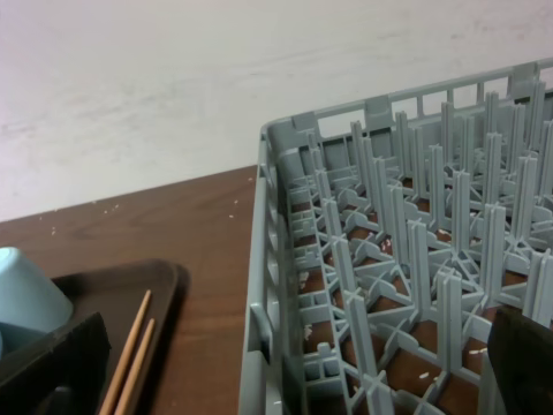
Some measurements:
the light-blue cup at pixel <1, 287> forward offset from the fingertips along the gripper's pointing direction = 7.5 inches
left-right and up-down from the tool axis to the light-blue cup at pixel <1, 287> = 10.3 inches left; 5.0 inches down
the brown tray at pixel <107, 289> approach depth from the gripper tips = 10.1 inches
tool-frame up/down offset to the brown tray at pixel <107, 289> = 7.1 inches down
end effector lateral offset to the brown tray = 8.3 inches left
